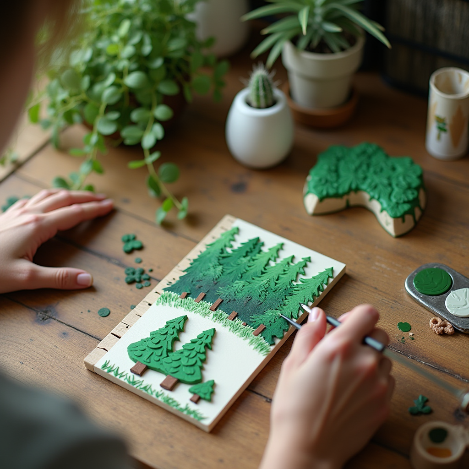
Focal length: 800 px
Comparing the white ceramic pot at <321, 74> with the white clay canvas at <218, 320>, the object at greater depth is the white ceramic pot.
The camera's distance to the green clay disc at <433, 281> comes out to 786 mm.
From where the picture was taken, the green clay scrap at <367, 185> is about 859 mm away.
In camera coordinates, the terracotta saucer at <322, 114> has a depth of 963 mm.
Between point <372, 158> and point <189, 397>, the one that lies farther from the camera is point <372, 158>.
The range from the camera to point <248, 99> is 909 mm.
The photo places point <69, 249> at a depth of 863 mm.
The straight-line distance between the white ceramic pot at <321, 74> and the green clay disc at <433, 281> is 290 mm.
